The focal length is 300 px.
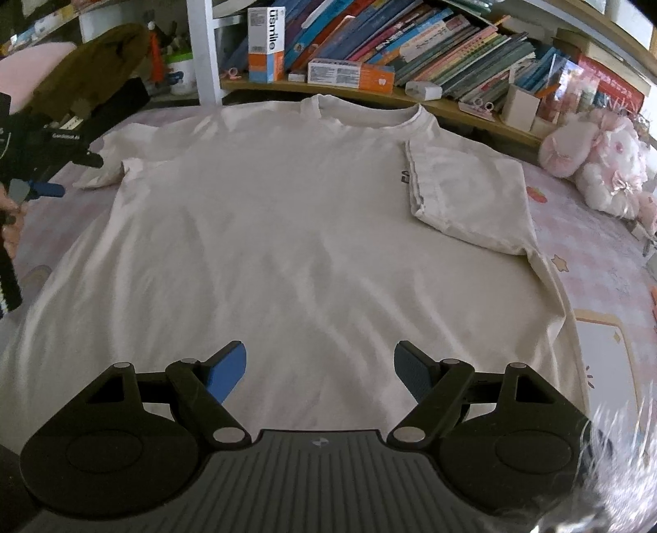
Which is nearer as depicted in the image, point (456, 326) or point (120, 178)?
point (456, 326)

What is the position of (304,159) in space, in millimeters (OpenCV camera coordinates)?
(-16, -134, 344)

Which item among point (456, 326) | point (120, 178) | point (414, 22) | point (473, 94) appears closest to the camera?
point (456, 326)

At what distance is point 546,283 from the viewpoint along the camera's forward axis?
0.224 metres

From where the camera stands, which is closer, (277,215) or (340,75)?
(277,215)

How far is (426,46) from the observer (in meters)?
0.400

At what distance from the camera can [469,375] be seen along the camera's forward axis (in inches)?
3.13

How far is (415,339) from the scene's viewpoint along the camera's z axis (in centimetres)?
19.9

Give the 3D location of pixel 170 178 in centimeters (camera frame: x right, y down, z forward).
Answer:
(-17.3, -11.2, 31.9)

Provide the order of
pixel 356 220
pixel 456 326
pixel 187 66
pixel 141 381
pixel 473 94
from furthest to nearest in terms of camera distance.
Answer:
pixel 187 66, pixel 473 94, pixel 356 220, pixel 456 326, pixel 141 381

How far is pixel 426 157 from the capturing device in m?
0.353

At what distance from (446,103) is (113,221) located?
520mm

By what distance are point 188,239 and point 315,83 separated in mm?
360

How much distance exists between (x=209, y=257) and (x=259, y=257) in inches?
1.68

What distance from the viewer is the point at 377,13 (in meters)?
0.367

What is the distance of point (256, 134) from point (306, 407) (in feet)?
1.166

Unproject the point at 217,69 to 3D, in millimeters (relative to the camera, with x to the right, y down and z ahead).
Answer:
(-179, -363, 439)

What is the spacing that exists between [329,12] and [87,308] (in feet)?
1.796

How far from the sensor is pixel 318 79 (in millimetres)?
436

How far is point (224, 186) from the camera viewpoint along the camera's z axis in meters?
0.307

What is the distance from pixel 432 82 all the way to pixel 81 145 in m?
0.530

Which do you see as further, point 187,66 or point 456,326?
point 187,66

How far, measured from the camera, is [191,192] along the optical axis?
300mm
